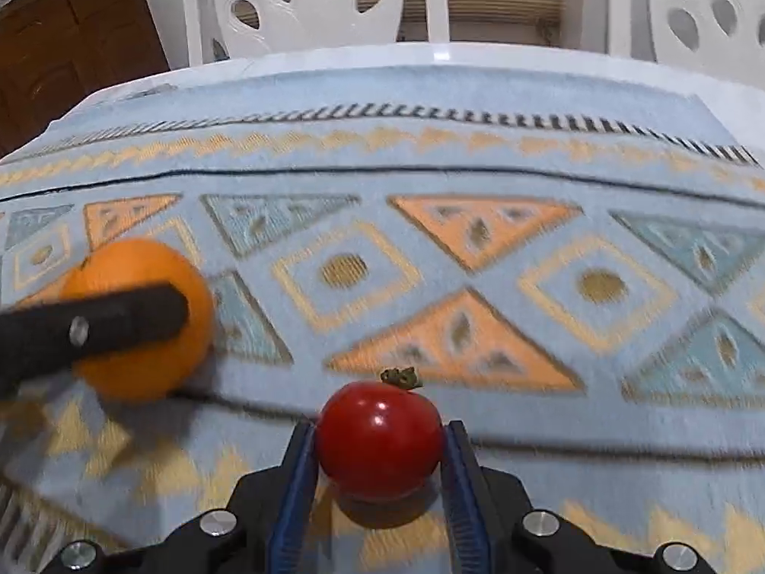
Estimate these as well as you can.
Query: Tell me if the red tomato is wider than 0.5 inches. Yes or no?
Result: Yes.
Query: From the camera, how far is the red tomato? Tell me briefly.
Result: Maybe 4 inches.
